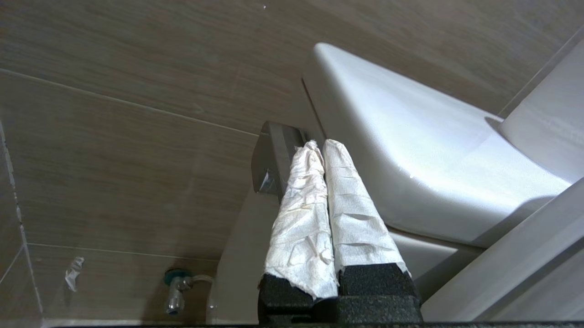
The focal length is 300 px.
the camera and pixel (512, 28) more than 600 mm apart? No.
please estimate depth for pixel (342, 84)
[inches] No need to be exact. About 7 in.
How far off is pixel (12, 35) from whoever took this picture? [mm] About 284 mm.
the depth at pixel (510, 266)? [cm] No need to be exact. About 11 cm.
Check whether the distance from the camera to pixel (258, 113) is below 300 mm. No.
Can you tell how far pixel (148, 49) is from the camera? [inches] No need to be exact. About 12 in.
